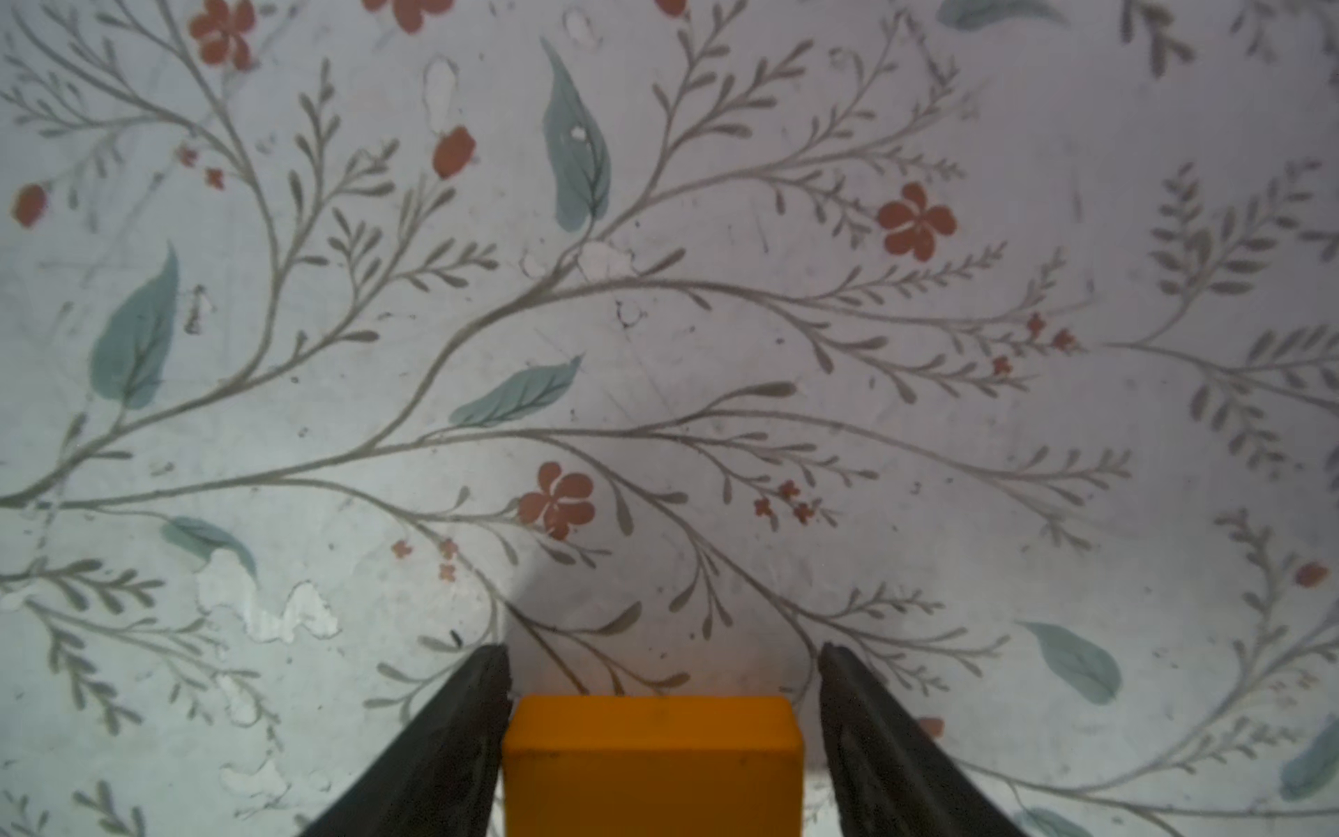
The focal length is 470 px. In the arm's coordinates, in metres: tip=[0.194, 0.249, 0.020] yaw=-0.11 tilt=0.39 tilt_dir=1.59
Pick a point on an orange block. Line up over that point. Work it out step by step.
Orange block: pixel (676, 765)
Spot straight below the gripper: (661, 656)
Offset right in the picture ≈ 0.003 m
Offset up in the picture ≈ -0.011 m
Picture right, in the arm's axes = (cos(yaw), sin(yaw)) = (cos(-0.11), sin(-0.11)) = (0.994, -0.110)
Picture up, in the arm's axes = (-sin(yaw), cos(yaw)) = (0.110, 0.994)
Move = offset right * picture right + offset up * picture up = 0.003 * (0.994, -0.110) + (-0.011) * (0.110, 0.994) = (0.002, -0.011) m
Goal = tip + move = (0.194, 0.249) + (0.002, -0.011) = (0.196, 0.238) m
Length of the move = sqrt(0.002^2 + (-0.011)^2) = 0.011 m
Already lined up (within 0.02 m)? 0.011 < 0.02, so yes
